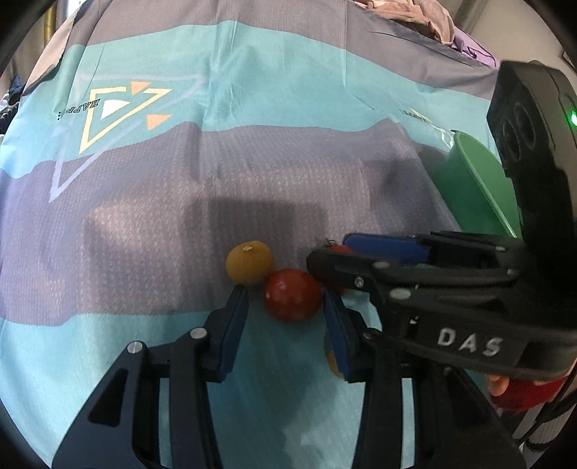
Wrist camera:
Input: From where this photo was taken, how far away is the yellow-orange fruit at (249, 262)? Report lengths in cm. Round it.
Output: 11 centimeters
Input: Ignore everything else; how wide is the yellow-orange fruit at (249, 262)? Report lengths in cm. Round it.
Output: 3 centimeters
Input: So how far away from us is the red fruit at (293, 295) in this picture? Report lengths in cm. Round it.
Output: 11 centimeters
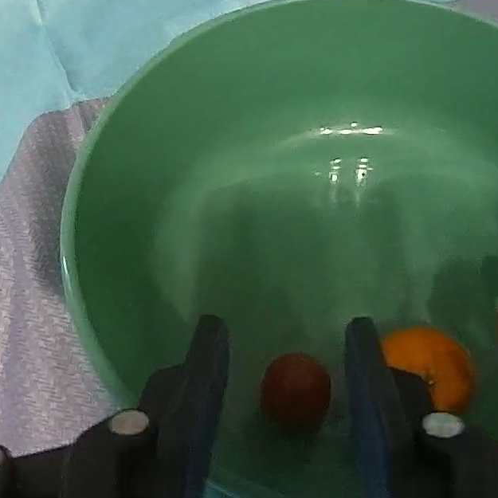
Input: From where this photo was taken, how far away is the green bowl? Report lengths in cm. Round it.
Output: 21 centimeters
Input: So how far away from us is the dark red tomato in this picture? Report lengths in cm. Round it.
Output: 16 centimeters
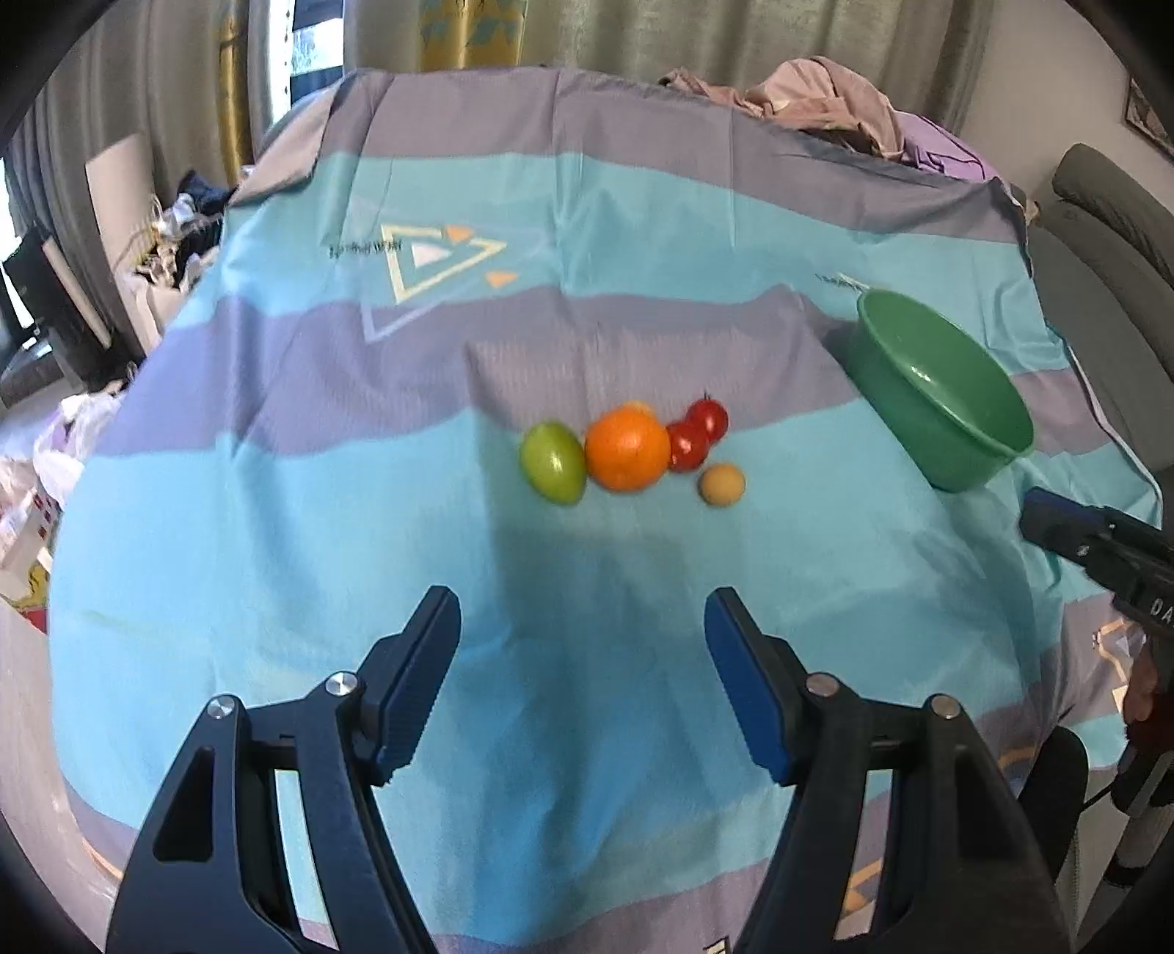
Input: From where this photo was taken, how far away is the green fruit at (551, 463)? Report lengths in cm. Round it.
Output: 22 centimeters
Input: So how far away from us is the orange in this picture? Report lengths in cm. Round it.
Output: 22 centimeters
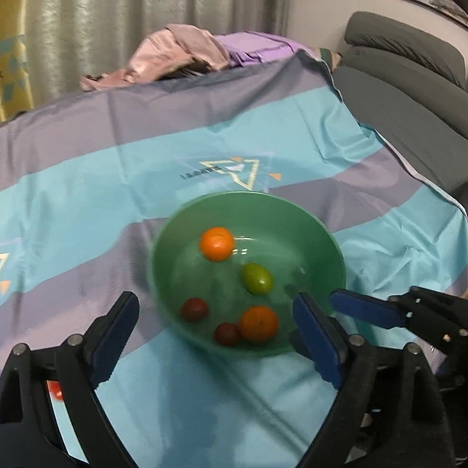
Input: From where this photo was taken, how far away is the green fruit? Report lengths in cm. Round it.
Output: 26 centimeters
Input: So how far away from us is the orange in this picture? Report lengths in cm. Round it.
Output: 28 centimeters
